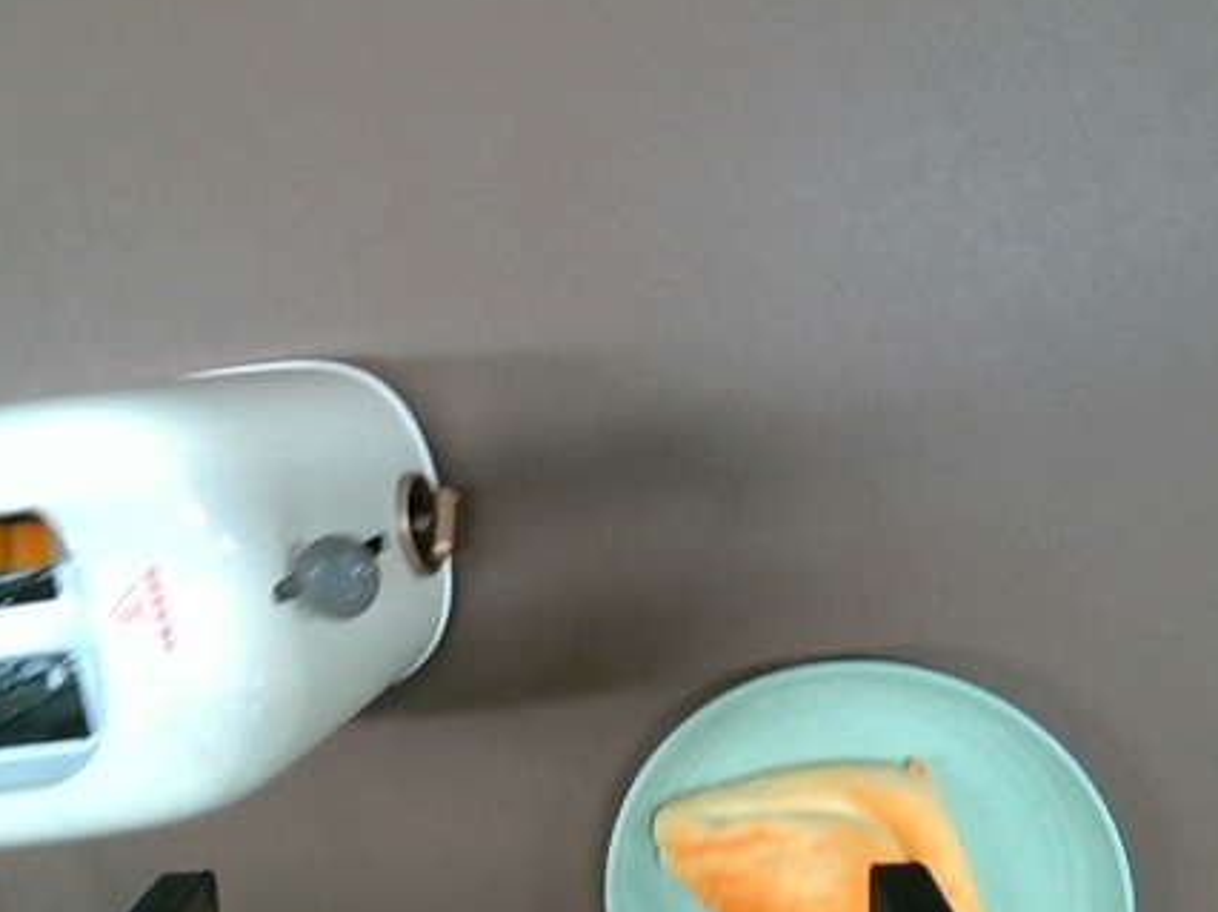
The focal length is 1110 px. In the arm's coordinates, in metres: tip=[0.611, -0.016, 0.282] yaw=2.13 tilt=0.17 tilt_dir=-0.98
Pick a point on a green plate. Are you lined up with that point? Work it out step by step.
Green plate: pixel (1042, 781)
Going straight down, the gripper lands at: (729, 518)
Error right in the image ≈ 0.119 m
Error up in the image ≈ -0.099 m
Image right, in the arm's axes = (cos(yaw), sin(yaw)) = (cos(2.13), sin(2.13)) = (-0.531, 0.848)
Image up, in the arm's axes = (-sin(yaw), cos(yaw)) = (-0.848, -0.531)
Move = error right * image right + error up * image up = 0.119 * (-0.531, 0.848) + (-0.099) * (-0.848, -0.531) = (0.021, 0.153) m
Goal = tip + move = (0.611, -0.016) + (0.021, 0.153) = (0.632, 0.137) m
Distance to move = sqrt(0.021^2 + 0.153^2) = 0.154 m
Lined up (within 0.02 m)? 0.154 >= 0.02, so no
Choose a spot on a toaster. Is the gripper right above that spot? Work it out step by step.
Toaster: pixel (187, 653)
Going straight down, the gripper lands at: (729, 518)
Error right in the image ≈ -0.133 m
Error up in the image ≈ -0.010 m
Image right, in the arm's axes = (cos(yaw), sin(yaw)) = (cos(2.13), sin(2.13)) = (-0.531, 0.848)
Image up, in the arm's axes = (-sin(yaw), cos(yaw)) = (-0.848, -0.531)
Move = error right * image right + error up * image up = -0.133 * (-0.531, 0.848) + (-0.010) * (-0.848, -0.531) = (0.079, -0.107) m
Goal = tip + move = (0.611, -0.016) + (0.079, -0.107) = (0.690, -0.123) m
Distance to move = sqrt(0.079^2 + (-0.107)^2) = 0.133 m
Lined up (within 0.02 m)? 0.133 >= 0.02, so no
